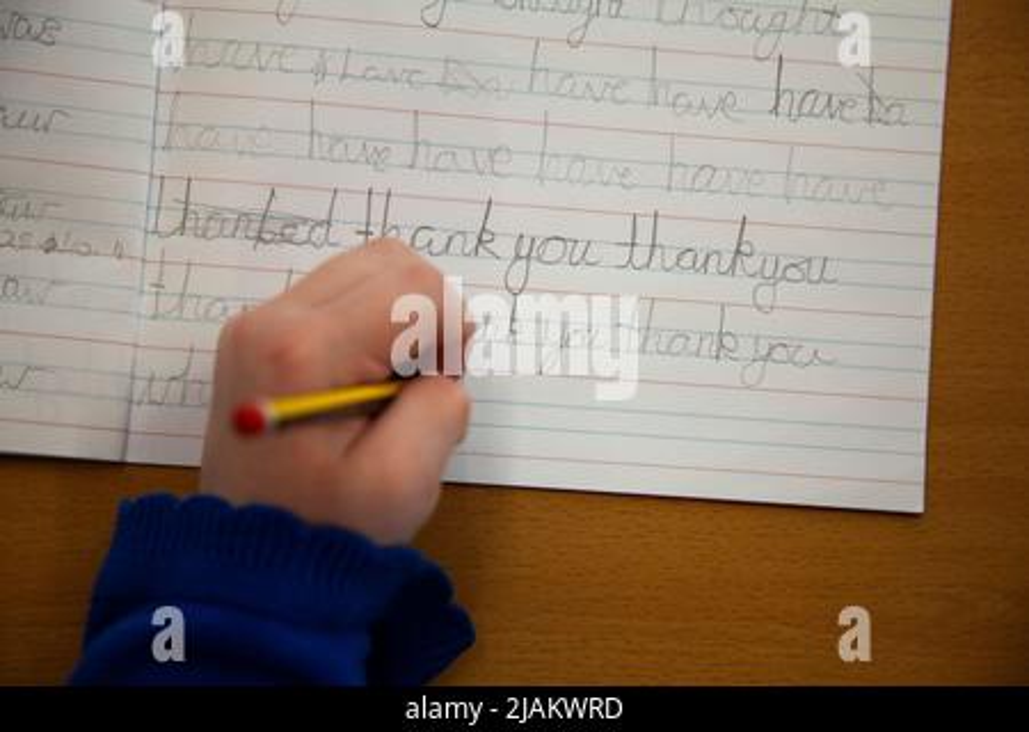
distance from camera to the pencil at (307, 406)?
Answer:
about 33.6 centimeters
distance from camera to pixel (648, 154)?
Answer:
about 43.4 centimeters
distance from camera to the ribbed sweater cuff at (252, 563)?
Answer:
about 34.7 centimeters
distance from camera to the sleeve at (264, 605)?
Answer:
about 34.6 centimeters
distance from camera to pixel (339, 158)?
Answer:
about 43.1 centimeters
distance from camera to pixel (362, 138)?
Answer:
about 43.1 centimeters
